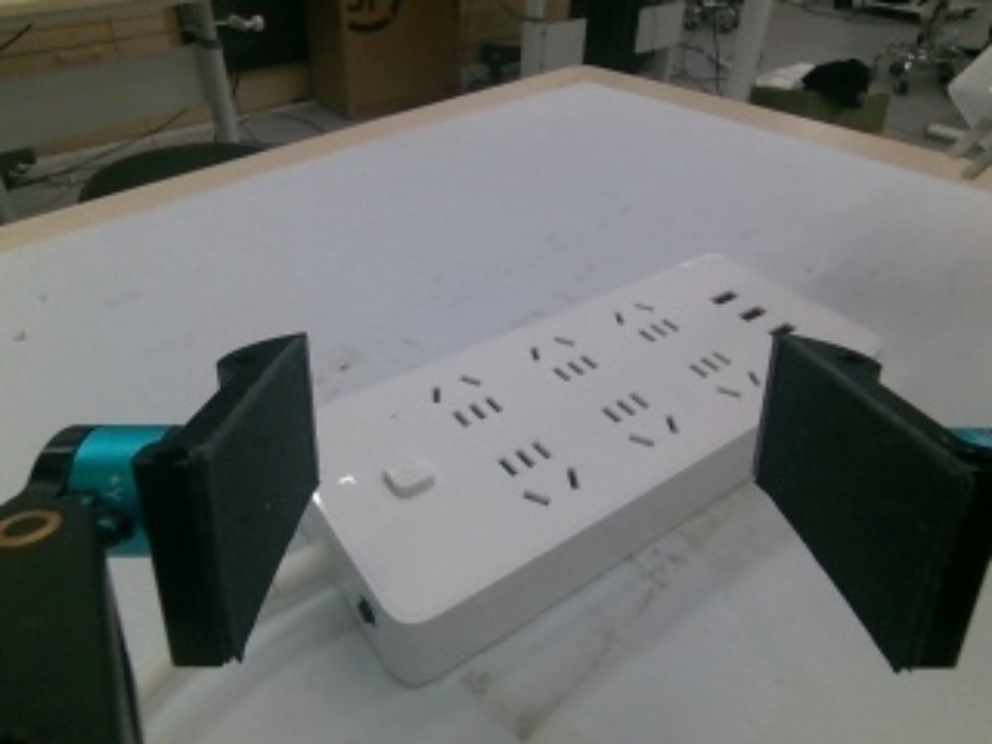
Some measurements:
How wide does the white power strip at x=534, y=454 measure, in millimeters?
approx. 88 mm
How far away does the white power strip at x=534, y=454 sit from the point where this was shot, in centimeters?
approx. 20.5 cm
